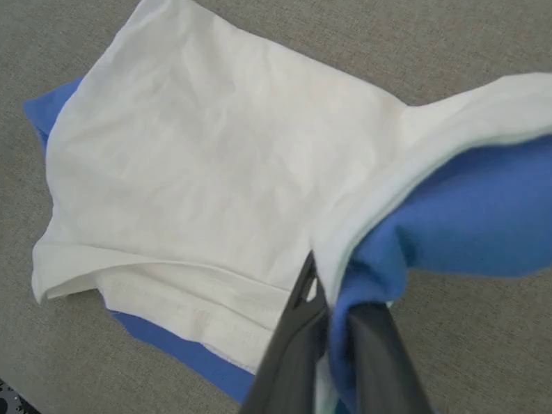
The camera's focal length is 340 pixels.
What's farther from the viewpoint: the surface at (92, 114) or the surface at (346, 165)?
The surface at (92, 114)

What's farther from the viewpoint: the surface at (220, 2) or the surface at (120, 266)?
The surface at (220, 2)

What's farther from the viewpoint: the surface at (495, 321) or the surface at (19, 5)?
The surface at (19, 5)

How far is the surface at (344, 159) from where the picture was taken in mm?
~209 millimetres

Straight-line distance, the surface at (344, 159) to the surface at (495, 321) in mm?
~130 millimetres

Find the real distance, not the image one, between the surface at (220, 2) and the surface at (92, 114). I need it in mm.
~123 millimetres

